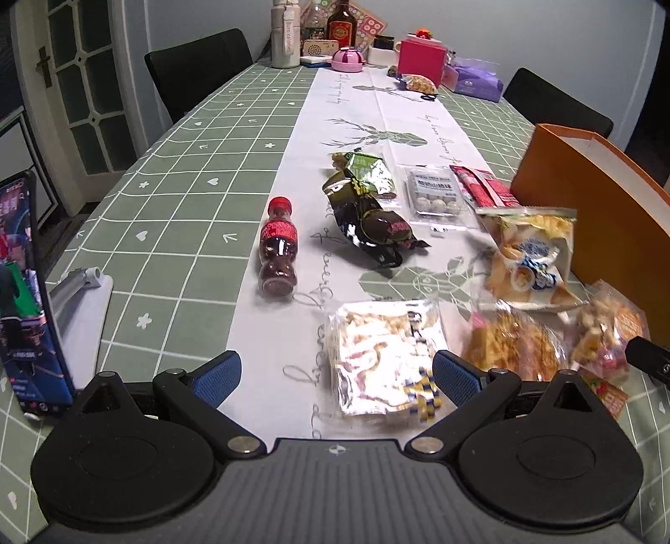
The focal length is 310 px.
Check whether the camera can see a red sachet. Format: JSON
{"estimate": true}
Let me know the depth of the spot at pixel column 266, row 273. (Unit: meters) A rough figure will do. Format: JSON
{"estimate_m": 0.22}
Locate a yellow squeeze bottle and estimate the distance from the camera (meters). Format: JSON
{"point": null, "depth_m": null}
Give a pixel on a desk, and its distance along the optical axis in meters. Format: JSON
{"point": [176, 201], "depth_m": 0.30}
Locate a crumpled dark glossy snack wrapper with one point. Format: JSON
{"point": [369, 218]}
